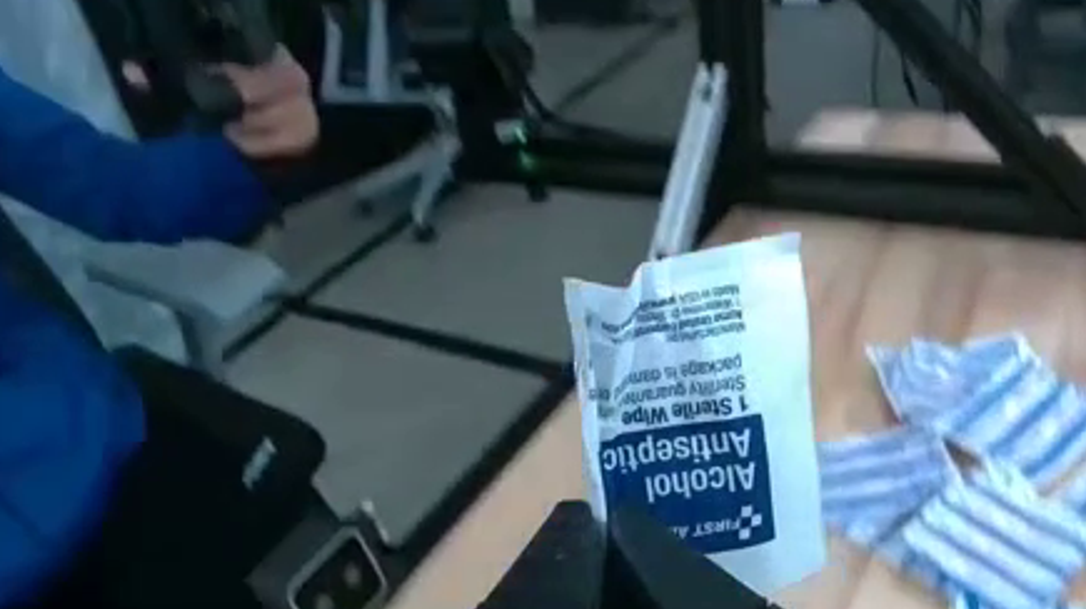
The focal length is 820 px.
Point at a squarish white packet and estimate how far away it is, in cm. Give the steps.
Pixel: (687, 338)
Opposite edges: (584, 436), (810, 409)
Apparent size = sqrt((810 - 584)^2 + (436 - 409)^2) = 228 px
Real size ≈ 3.2 cm
Depth = focal length * real size / apparent size = 820 * 3.2 / 228 = 11.5 cm
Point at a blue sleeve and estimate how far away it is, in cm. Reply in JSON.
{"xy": [173, 188], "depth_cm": 70.3}
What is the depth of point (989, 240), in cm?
52.0
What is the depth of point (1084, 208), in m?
0.49
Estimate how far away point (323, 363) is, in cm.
218.1
